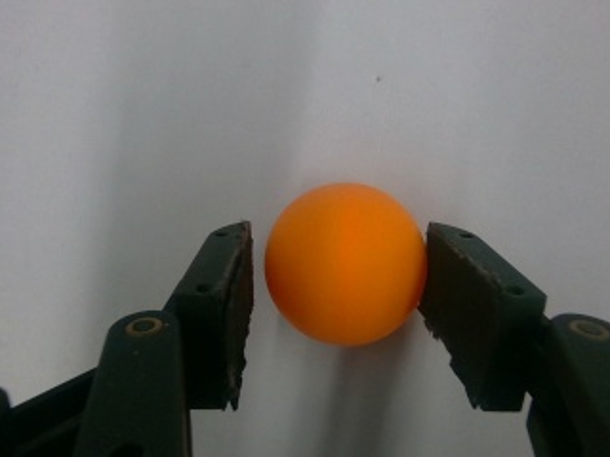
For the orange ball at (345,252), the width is 35 millimeters.
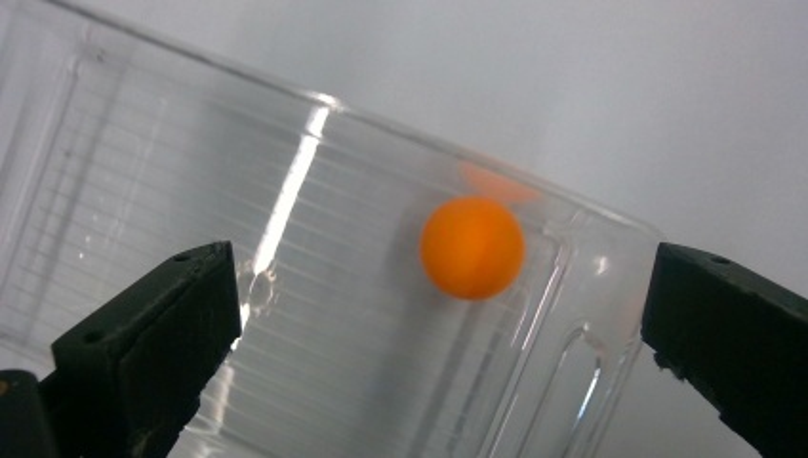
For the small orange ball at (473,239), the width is 39 millimeters.
